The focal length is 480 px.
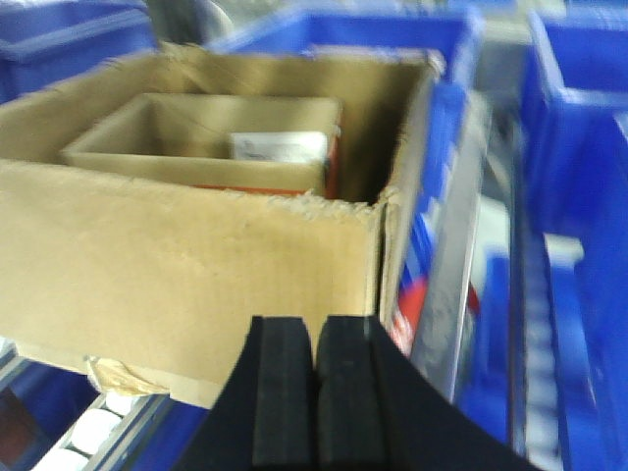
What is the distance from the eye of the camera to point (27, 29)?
1.029 m

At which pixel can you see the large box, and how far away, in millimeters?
(187, 266), 262 millimeters

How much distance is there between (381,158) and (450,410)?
1.407 feet

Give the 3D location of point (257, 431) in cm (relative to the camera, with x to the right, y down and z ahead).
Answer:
(-0.9, 3.3, 7.6)

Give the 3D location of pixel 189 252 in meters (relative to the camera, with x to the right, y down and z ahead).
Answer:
(-0.065, 0.018, 0.256)

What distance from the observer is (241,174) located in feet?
1.137

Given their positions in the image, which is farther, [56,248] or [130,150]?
[130,150]

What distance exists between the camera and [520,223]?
0.589m

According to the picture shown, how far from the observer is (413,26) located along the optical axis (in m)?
0.943

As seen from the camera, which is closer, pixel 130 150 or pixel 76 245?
pixel 76 245

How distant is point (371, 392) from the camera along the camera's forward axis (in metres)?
0.086

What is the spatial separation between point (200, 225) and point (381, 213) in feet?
0.296

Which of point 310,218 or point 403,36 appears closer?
point 310,218

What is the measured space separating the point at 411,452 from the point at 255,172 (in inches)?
11.54

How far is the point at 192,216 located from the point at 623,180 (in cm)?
33.5

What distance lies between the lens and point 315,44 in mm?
1004

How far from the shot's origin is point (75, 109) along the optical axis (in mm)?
411

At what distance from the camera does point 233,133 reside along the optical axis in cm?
46.9
